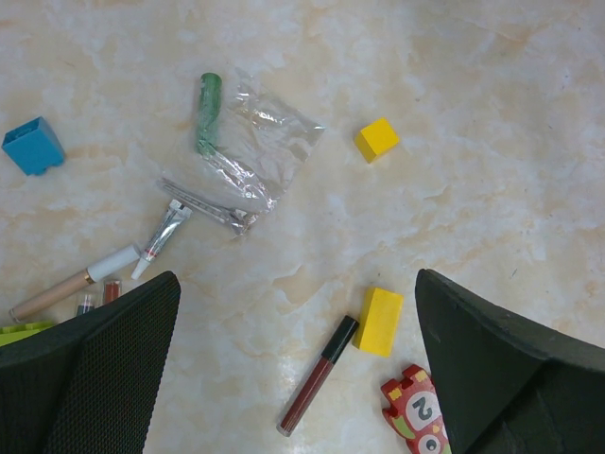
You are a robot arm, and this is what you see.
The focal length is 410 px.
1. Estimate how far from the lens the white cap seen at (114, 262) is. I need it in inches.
12.5
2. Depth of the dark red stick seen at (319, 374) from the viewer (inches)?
12.6
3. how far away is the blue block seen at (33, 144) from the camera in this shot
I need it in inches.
12.3
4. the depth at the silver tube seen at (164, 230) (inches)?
12.9
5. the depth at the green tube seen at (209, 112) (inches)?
13.4
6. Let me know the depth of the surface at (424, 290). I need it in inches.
5.4
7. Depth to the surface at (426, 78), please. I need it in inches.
14.9
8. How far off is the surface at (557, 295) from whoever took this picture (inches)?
14.2
